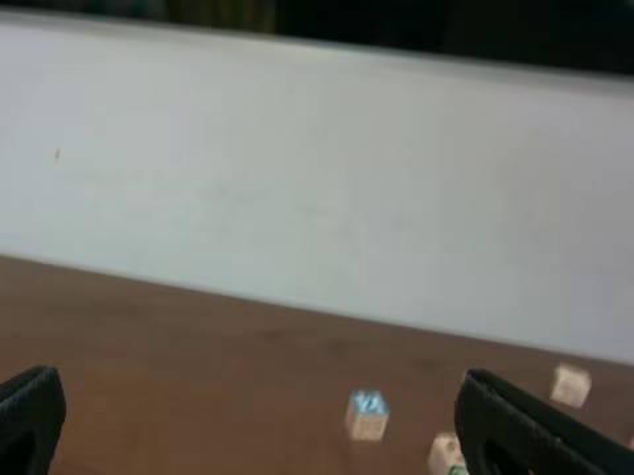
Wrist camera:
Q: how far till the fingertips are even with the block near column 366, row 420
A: I'd say 0.214 meters.
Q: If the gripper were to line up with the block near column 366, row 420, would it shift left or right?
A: That's right.
